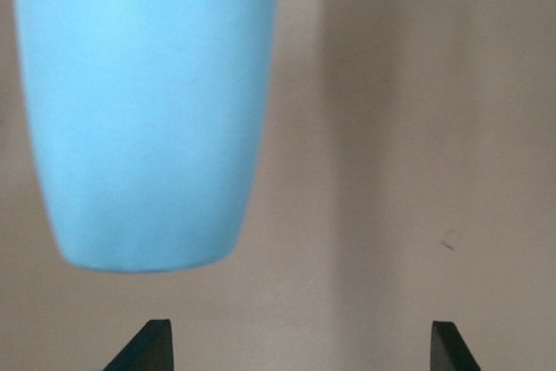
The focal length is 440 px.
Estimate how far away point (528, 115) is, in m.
0.569
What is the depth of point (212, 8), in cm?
18.5
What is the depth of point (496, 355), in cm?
60.1
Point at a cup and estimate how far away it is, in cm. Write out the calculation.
Pixel: (146, 87)
Endpoints: (25, 88), (266, 88)
Span in pixels = 266 − 25 = 241 px
True span ≈ 10.1 cm
Depth = focal length × true span ÷ span in pixels = 440 × 10.1 ÷ 241 = 18.4 cm
